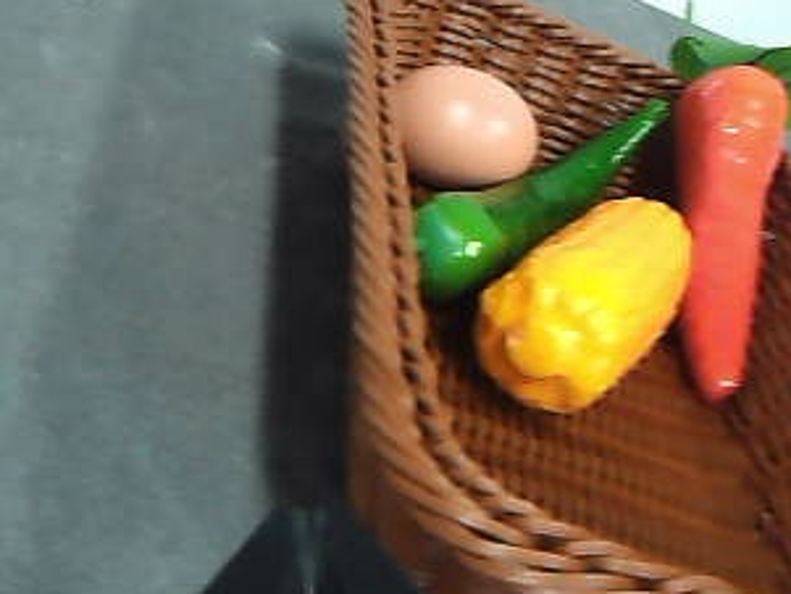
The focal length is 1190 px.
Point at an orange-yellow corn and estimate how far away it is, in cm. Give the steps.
Pixel: (587, 300)
Opposite edges: (542, 244), (639, 361)
Apparent span = √((639 − 542)² + (361 − 244)²) = 152 px
Actual span ≈ 4.4 cm
Distance = focal length × actual span / apparent span = 1190 × 4.4 / 152 = 34.4 cm
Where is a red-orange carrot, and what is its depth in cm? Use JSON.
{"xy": [731, 216], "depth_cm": 43.1}
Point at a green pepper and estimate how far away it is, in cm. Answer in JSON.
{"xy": [516, 211], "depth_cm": 38.6}
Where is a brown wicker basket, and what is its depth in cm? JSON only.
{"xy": [634, 487], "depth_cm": 35.4}
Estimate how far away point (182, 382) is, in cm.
32.0
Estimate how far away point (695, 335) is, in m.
0.410
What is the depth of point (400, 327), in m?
0.267
